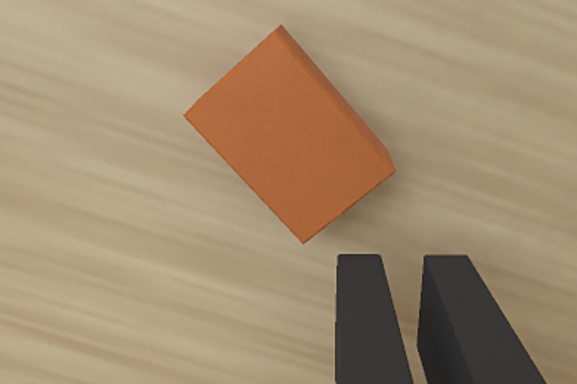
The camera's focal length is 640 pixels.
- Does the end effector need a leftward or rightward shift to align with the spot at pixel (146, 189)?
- left
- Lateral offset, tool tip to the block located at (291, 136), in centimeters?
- 2.3 cm left
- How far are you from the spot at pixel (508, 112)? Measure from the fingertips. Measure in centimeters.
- 5.0 cm
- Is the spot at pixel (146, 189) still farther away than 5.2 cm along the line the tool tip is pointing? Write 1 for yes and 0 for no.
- 0
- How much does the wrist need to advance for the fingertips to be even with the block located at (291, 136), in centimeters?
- 0.7 cm
